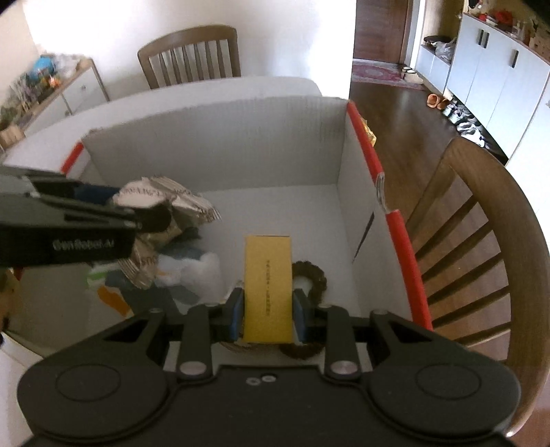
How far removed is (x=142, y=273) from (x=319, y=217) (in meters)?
0.174

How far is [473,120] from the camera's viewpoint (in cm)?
142.8

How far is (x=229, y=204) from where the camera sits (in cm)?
27.5

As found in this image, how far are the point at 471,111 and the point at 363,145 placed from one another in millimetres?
2201

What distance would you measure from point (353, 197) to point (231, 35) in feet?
3.294

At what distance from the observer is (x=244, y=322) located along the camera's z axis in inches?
5.40

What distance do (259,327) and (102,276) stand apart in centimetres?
12.8

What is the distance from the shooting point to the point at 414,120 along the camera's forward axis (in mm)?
1626

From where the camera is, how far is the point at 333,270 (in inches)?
8.88

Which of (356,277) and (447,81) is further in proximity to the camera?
(447,81)

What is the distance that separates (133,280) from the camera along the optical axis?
0.160m

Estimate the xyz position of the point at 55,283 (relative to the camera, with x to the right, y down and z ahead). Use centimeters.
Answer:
(-19.7, 4.5, 17.1)

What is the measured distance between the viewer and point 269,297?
0.461ft

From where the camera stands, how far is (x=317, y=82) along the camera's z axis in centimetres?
109.7

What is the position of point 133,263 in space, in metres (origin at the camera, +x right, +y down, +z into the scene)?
(-0.093, 0.020, 0.158)

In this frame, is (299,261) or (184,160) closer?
(299,261)

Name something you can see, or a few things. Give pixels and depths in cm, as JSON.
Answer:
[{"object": "packet", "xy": [165, 202], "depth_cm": 18.1}, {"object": "white-and-blue bag", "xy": [188, 275], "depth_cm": 17.0}, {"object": "box", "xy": [220, 144], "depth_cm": 23.5}, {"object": "yellow carton", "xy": [268, 282], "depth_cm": 14.3}]

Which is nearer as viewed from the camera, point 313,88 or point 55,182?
point 55,182
